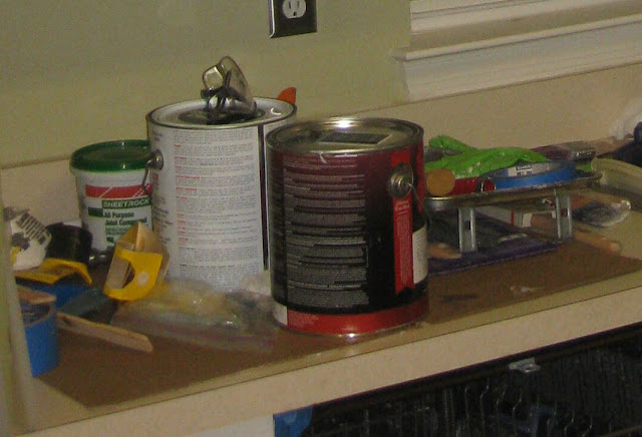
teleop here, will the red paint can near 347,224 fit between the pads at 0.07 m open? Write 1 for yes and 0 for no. 0
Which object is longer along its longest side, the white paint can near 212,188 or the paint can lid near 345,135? white paint can
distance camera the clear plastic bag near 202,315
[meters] 1.72
